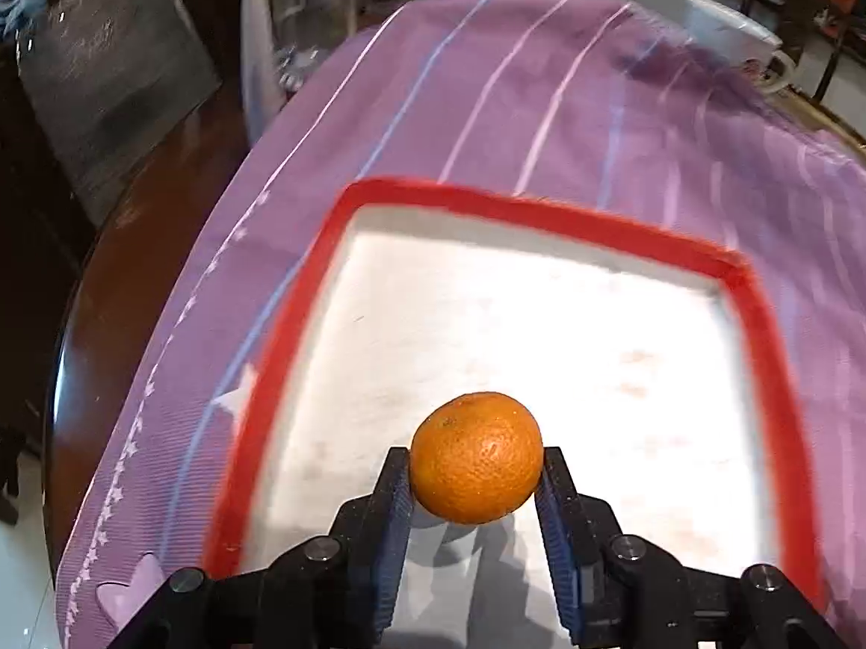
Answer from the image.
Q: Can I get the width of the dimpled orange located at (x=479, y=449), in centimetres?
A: Around 3.2 cm across.
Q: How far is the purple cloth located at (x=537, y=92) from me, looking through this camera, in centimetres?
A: I'd say 26.4 cm.
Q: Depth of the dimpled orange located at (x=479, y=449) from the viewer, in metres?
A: About 0.103 m.
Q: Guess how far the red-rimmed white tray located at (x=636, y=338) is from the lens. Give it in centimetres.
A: Approximately 20.1 cm.
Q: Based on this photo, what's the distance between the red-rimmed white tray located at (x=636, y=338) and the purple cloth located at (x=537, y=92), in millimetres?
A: It comes to 175 mm.
